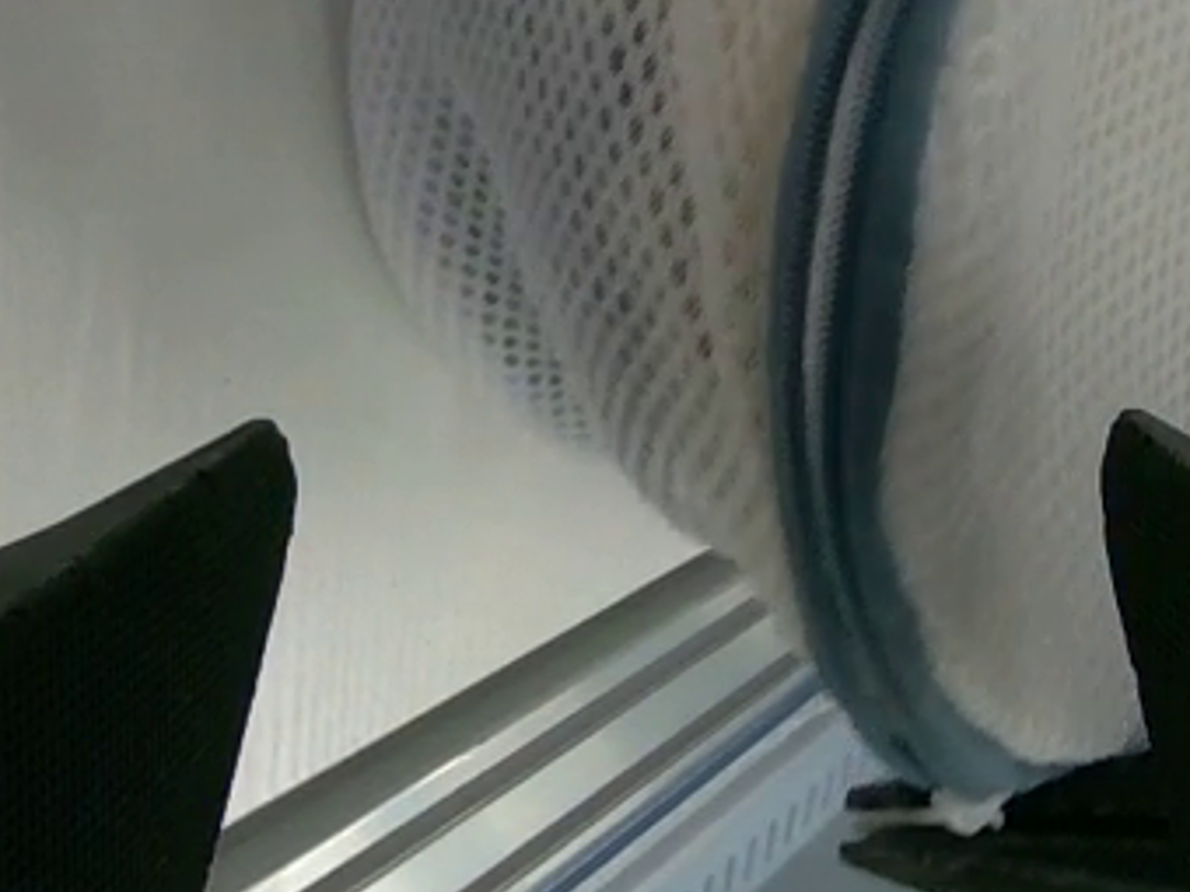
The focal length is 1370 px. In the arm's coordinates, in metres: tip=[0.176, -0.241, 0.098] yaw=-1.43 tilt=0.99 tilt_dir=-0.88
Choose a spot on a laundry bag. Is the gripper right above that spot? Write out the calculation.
Laundry bag: at (901, 71)
Where the gripper would land: (192, 247)
Offset right in the image ~ 0.018 m
Offset up in the image ~ 0.041 m
Image right, in the arm's axes = (cos(yaw), sin(yaw)) = (cos(-1.43), sin(-1.43)) = (0.140, -0.990)
Image up, in the arm's axes = (-sin(yaw), cos(yaw)) = (0.990, 0.140)
Move = offset right * image right + offset up * image up = 0.018 * (0.140, -0.990) + 0.041 * (0.990, 0.140) = (0.043, -0.012) m
New position = tip + move = (0.176, -0.241) + (0.043, -0.012) = (0.219, -0.253) m
Length of the move = sqrt(0.043**2 + (-0.012)**2) = 0.045 m
Lined up (within 0.02 m)? 0.045 >= 0.02, so no
